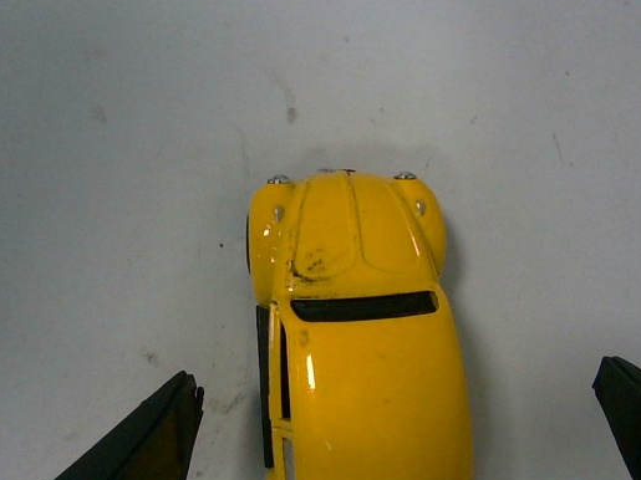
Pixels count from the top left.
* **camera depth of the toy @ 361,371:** 0.095 m
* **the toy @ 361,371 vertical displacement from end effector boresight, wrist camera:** Up by 0.004 m
